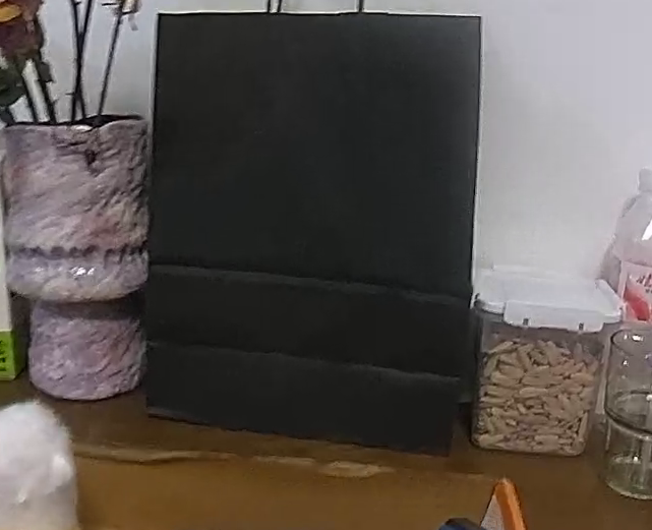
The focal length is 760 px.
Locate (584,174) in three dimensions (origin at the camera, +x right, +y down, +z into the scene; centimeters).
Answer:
(22.7, -8.1, 63.4)

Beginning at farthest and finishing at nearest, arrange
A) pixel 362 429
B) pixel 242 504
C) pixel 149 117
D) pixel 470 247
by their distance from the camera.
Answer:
1. pixel 149 117
2. pixel 362 429
3. pixel 470 247
4. pixel 242 504

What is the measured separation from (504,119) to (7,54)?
0.407 metres

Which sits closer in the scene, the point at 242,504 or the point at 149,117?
the point at 242,504

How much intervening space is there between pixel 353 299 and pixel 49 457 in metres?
0.296

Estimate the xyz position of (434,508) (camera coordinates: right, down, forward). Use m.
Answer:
(0.064, 0.133, 0.406)

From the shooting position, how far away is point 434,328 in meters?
0.562

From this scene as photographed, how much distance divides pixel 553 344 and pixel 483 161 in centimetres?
17.6

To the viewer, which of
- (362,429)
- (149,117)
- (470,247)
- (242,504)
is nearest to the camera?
(242,504)

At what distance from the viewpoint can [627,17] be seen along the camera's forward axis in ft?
1.955

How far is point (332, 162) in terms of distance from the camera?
0.556 metres

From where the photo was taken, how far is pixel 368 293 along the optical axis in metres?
0.569

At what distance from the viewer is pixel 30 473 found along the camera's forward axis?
1.046ft

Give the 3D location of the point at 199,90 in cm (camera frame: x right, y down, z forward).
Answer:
(-9.3, -13.5, 56.6)

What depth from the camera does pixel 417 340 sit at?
1.860ft

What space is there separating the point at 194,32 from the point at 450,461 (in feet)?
1.257

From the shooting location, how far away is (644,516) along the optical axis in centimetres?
49.4

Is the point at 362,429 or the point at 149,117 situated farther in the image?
the point at 149,117

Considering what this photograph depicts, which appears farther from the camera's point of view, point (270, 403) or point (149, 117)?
point (149, 117)

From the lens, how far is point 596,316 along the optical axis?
0.544 metres

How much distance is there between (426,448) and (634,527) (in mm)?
177

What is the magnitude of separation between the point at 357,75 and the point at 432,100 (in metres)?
0.057

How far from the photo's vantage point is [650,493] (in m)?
0.518
